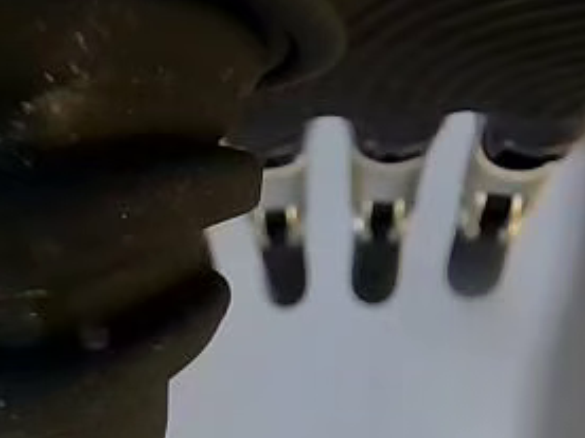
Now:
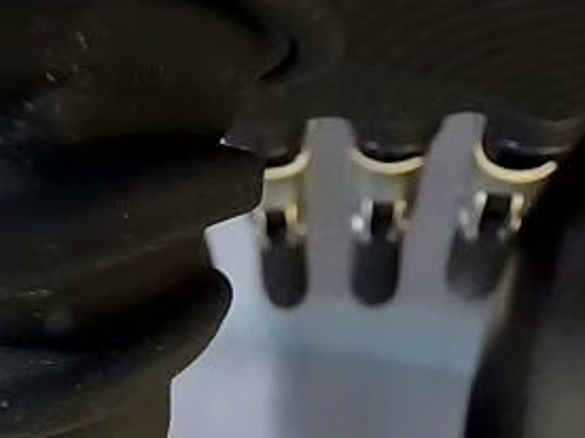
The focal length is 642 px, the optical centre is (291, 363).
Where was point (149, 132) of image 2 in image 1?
on the gripper
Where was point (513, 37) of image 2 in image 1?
on the gripper
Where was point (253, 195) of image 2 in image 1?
on the gripper
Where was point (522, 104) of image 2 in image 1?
on the gripper
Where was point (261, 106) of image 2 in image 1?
on the gripper
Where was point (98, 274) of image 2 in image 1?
on the gripper
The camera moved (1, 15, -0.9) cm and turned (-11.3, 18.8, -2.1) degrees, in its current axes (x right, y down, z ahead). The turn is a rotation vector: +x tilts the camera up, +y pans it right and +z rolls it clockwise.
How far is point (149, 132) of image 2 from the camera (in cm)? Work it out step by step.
In image 1: it moves with the camera, so can't triangulate
Depth ≈ 6.0 cm
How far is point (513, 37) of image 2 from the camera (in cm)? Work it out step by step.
In image 1: it moves with the camera, so can't triangulate
Depth ≈ 7.1 cm
